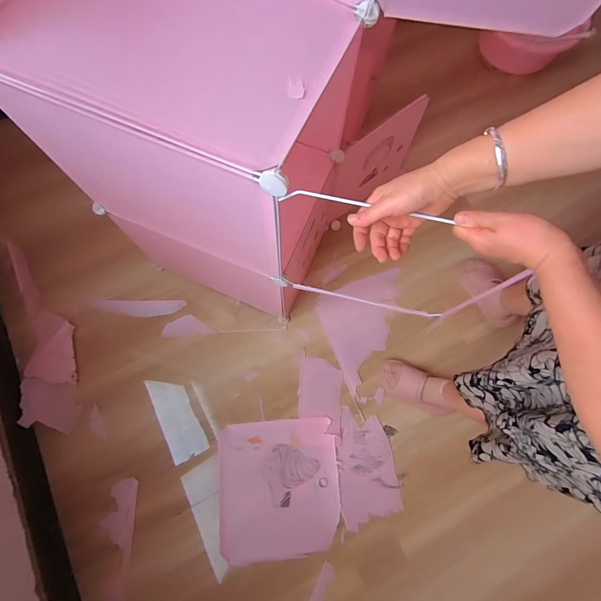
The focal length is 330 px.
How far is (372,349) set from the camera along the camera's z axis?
3.524 feet

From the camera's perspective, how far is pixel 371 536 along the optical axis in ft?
3.04

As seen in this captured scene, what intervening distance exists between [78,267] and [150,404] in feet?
1.87

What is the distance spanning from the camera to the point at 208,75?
675 mm

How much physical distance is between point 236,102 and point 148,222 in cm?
32.1

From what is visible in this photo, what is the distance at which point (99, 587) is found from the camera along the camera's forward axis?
87.9 centimetres

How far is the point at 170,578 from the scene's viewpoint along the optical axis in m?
0.91

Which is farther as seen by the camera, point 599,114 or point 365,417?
point 365,417

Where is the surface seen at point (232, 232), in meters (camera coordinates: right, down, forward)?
(-0.143, -0.141, 0.691)

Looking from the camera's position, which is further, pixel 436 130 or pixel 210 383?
pixel 436 130

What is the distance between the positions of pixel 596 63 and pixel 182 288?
207.6 centimetres

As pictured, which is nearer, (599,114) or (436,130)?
(599,114)

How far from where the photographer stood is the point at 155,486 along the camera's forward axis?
95.3cm

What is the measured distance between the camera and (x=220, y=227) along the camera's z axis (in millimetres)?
687

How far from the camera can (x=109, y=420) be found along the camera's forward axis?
1.01 meters

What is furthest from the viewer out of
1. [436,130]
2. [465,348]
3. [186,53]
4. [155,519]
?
[436,130]

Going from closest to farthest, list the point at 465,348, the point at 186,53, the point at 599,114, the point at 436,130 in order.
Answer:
the point at 599,114
the point at 186,53
the point at 465,348
the point at 436,130

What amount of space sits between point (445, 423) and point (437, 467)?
0.13m

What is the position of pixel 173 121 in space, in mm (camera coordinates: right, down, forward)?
(-273, -386, 715)

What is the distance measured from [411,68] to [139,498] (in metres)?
1.91

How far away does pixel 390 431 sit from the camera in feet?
3.29

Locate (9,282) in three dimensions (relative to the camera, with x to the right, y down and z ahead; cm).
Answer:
(-99.7, -6.2, 113.4)

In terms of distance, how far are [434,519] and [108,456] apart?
0.97 meters
